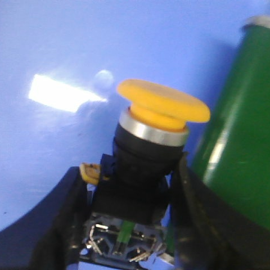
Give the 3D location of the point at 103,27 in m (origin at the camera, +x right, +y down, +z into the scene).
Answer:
(-0.025, -0.086, 0.217)

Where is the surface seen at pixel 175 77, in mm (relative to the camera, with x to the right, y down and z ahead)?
(34, -47, 226)

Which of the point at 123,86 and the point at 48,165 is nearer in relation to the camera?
the point at 123,86

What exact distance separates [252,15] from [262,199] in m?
0.144

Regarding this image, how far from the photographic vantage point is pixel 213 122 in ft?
0.597

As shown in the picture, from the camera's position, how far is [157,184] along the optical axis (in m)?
0.117

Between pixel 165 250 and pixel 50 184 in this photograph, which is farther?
pixel 50 184

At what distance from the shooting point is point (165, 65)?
224mm

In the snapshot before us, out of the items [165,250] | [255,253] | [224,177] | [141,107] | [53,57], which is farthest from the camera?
[53,57]

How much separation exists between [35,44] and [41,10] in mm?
27

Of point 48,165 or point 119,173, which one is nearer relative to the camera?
point 119,173

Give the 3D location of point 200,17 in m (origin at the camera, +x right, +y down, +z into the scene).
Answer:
(0.052, -0.094, 0.220)

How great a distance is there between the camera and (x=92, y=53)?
0.719 feet

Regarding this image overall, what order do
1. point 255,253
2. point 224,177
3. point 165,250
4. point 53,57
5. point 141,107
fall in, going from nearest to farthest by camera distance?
point 255,253 < point 141,107 < point 165,250 < point 224,177 < point 53,57

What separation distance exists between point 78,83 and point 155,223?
0.141 meters

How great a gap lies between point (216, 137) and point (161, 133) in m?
0.080

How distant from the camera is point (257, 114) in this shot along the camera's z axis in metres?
0.167

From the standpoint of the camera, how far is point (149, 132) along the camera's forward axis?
4.18 inches

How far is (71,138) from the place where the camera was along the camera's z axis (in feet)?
0.739

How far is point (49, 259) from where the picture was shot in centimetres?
7.3

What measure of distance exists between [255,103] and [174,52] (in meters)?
0.085

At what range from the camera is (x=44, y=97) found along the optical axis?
0.219m
